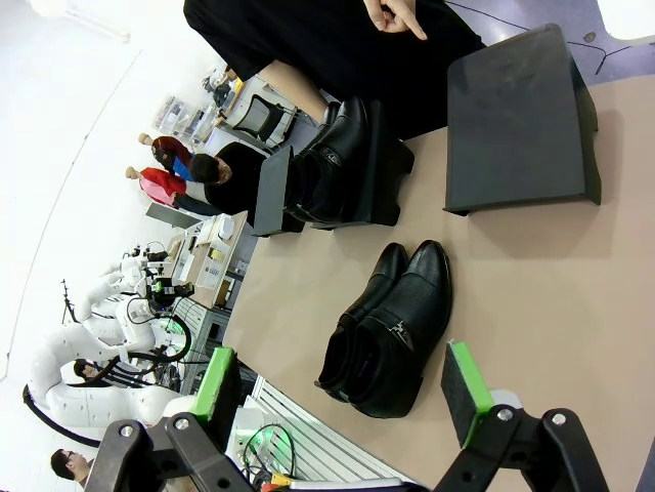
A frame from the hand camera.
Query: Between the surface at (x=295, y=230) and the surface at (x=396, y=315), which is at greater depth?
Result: The surface at (x=295, y=230).
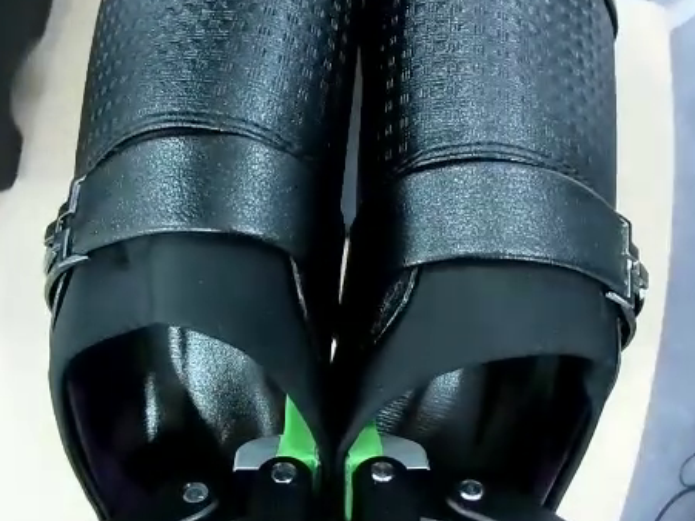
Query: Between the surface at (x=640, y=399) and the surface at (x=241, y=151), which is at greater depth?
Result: The surface at (x=640, y=399).
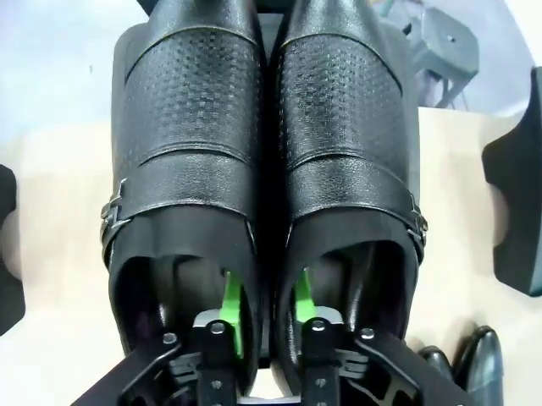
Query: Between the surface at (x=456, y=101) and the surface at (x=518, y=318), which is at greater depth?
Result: The surface at (x=456, y=101).
